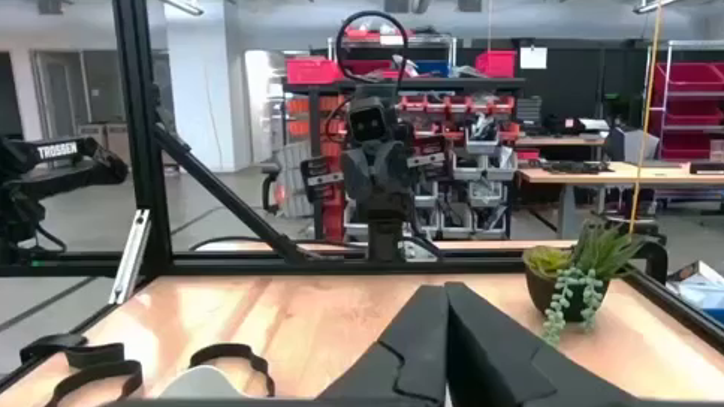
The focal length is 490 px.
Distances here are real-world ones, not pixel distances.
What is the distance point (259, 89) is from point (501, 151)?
142.15 inches

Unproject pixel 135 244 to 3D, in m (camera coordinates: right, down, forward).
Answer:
(-0.324, 0.060, 0.716)

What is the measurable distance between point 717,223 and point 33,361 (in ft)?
14.220

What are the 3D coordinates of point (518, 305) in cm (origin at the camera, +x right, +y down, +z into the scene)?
(20.1, 13.2, 60.8)

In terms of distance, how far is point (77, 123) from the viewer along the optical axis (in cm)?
496.3

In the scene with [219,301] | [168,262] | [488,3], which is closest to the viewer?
[219,301]

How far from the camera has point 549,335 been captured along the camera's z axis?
1.651ft

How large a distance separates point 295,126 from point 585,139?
2.267 m

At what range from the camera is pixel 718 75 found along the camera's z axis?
357.3 cm

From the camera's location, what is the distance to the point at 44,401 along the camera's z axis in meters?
0.444

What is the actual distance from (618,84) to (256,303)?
405.1 cm

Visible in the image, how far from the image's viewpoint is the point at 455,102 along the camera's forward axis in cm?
218.3

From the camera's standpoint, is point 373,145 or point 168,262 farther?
point 168,262

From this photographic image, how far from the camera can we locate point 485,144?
2.127m

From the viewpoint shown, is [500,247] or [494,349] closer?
[494,349]

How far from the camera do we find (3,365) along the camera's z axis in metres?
2.092

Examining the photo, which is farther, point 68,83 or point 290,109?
point 68,83

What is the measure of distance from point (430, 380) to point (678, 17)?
18.157 feet

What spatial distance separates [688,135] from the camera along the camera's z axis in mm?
3606

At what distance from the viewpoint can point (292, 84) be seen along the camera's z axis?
97.62 inches

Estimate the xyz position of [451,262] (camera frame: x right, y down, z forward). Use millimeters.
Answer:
(138, 91, 739)

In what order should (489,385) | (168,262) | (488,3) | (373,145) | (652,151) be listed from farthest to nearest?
(488,3) > (652,151) > (168,262) > (373,145) > (489,385)

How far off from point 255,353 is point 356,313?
148mm
